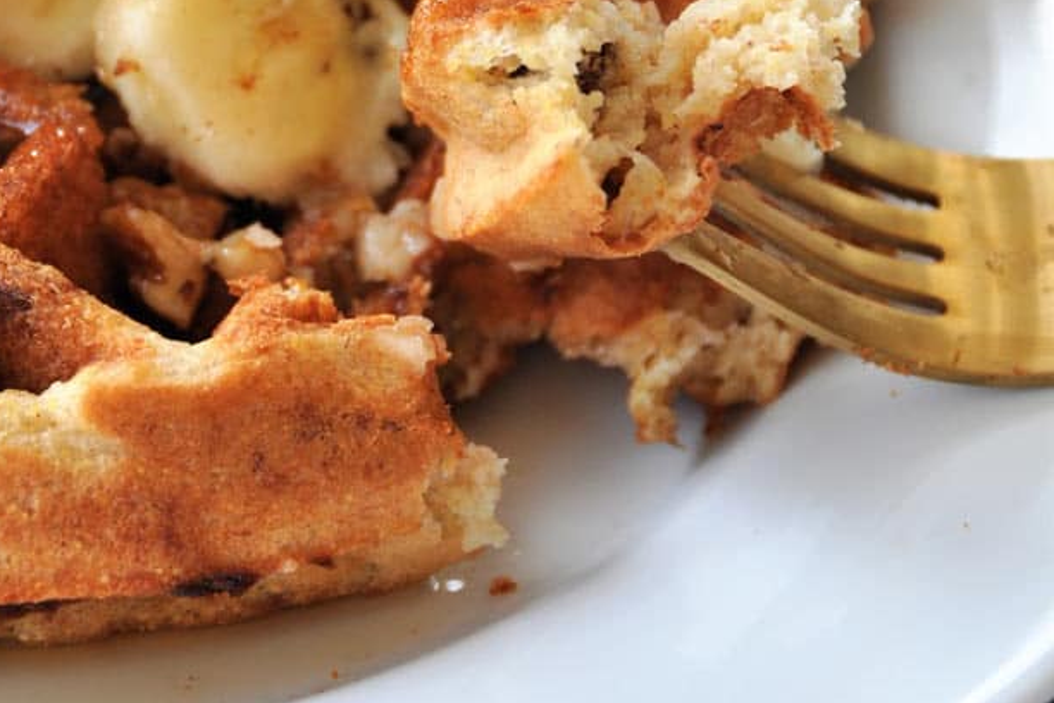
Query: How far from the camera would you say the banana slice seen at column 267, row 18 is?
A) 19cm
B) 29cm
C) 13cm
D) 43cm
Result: B
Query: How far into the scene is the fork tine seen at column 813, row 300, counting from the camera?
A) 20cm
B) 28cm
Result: B
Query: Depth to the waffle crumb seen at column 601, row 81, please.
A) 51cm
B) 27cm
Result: B
